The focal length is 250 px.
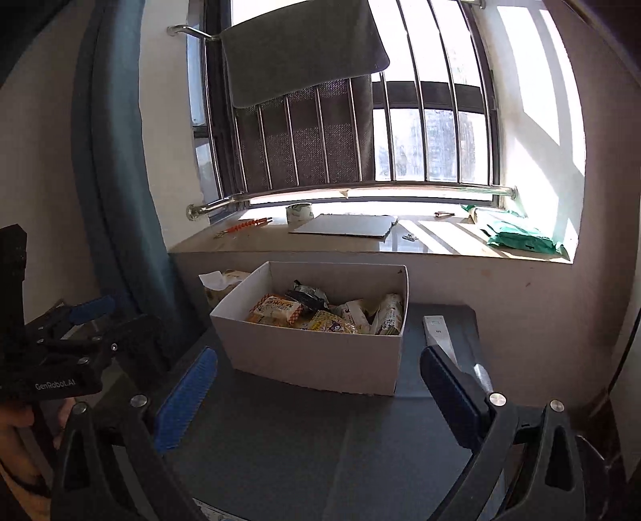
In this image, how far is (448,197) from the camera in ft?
2.965

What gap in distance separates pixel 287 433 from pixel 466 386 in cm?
29.7

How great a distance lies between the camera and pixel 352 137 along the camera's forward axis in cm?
80.6

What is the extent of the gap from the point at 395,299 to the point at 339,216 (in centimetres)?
46.8

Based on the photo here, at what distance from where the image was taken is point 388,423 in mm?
284

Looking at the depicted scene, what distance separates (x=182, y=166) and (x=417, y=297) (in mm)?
916

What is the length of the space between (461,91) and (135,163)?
3.741ft

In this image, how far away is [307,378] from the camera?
0.351 metres

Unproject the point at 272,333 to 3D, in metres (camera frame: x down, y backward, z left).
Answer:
(0.076, -0.326, 0.059)

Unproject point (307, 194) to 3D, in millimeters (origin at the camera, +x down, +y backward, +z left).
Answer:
(-362, -1038, 35)

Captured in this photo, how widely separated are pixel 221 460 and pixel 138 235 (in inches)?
24.13

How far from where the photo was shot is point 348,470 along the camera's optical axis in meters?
0.231

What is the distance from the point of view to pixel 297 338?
31.5 centimetres

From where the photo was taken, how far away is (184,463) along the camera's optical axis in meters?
0.236

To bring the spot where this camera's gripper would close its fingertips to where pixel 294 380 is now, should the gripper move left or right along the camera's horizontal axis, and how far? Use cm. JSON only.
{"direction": "left", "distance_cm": 3.4}

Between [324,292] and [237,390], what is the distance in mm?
260

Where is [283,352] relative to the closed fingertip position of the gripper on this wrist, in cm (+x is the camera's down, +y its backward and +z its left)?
(7.1, -20.9, 4.7)

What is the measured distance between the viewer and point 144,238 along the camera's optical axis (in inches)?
22.82

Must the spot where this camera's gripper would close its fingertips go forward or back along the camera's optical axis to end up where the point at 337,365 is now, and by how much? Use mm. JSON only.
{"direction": "forward", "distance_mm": 190}

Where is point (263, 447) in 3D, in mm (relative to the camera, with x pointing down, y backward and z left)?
(230, -271, 71)

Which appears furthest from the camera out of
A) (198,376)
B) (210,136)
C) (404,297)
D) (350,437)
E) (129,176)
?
(210,136)

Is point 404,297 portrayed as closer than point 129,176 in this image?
Yes

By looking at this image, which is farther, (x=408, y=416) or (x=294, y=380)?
(x=294, y=380)

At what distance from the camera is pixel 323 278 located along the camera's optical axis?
0.501 meters

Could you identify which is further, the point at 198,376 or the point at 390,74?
the point at 390,74

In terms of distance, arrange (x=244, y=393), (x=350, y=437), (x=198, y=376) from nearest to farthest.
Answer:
(x=198, y=376), (x=350, y=437), (x=244, y=393)

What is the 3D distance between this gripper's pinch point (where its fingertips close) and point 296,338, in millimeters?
193
